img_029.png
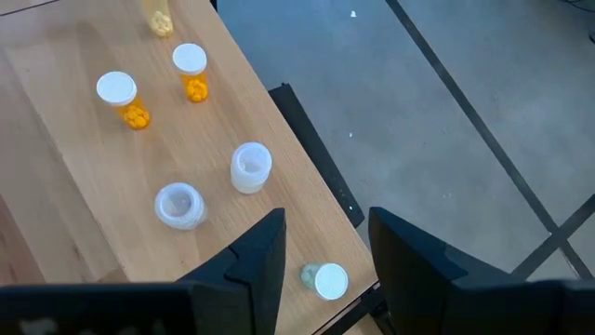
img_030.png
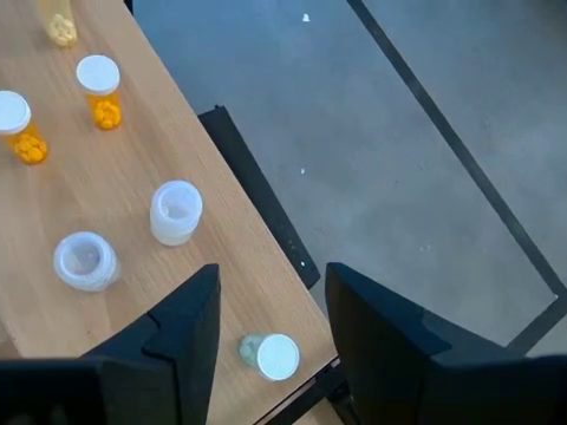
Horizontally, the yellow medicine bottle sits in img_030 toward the left.
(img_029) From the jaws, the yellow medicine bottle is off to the left as seen in the photo.
